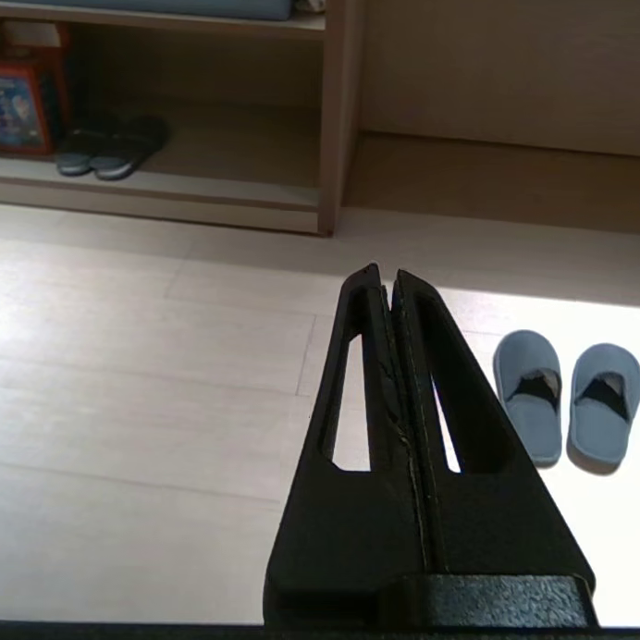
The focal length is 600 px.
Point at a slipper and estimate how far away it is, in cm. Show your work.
Position in the image: (609, 375)
Endpoints: (572, 396), (636, 409)
Apparent size = √((636 - 572)² + (409 - 396)²) = 65 px
Real size ≈ 9.8 cm
Depth = focal length · real size / apparent size = 600 · 9.8 / 65 = 90.5 cm
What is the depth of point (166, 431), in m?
0.91
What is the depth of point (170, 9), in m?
1.06
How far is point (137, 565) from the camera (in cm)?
74.6
